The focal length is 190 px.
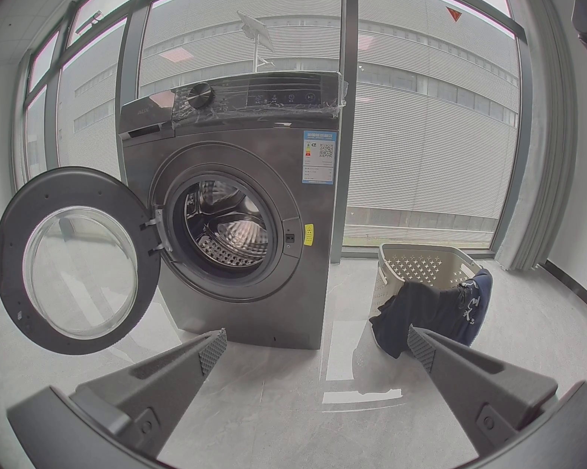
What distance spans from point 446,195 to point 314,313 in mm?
1254

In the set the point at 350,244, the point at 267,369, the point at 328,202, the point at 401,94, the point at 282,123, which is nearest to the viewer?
the point at 282,123

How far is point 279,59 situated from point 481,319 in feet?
5.027

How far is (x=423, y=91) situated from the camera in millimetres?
842

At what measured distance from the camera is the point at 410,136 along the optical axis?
0.975 metres

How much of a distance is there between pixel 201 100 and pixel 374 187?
3.494 ft

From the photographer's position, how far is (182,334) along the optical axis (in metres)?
0.700

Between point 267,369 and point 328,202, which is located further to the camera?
point 267,369

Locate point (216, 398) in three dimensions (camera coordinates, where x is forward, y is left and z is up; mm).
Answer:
(478, 256, -516)

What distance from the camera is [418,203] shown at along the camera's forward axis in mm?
1148

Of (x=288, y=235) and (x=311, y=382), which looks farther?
(x=311, y=382)

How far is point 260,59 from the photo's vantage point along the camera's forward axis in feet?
2.891

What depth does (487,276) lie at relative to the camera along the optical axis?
0.430m

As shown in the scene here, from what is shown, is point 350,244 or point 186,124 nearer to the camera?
point 186,124

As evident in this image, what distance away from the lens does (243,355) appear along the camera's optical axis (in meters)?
0.638

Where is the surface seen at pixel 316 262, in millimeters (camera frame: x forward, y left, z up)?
(481, -58, -70)

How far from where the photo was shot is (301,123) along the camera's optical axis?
0.355 metres

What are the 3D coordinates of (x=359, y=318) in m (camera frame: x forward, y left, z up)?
(0.791, -0.288, -0.376)

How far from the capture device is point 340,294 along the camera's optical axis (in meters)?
0.945

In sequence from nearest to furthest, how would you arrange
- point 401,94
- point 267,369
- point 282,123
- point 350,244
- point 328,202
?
point 282,123 < point 328,202 < point 267,369 < point 401,94 < point 350,244

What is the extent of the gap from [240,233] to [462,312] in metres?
0.859

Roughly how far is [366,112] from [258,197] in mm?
951

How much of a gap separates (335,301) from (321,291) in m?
0.435
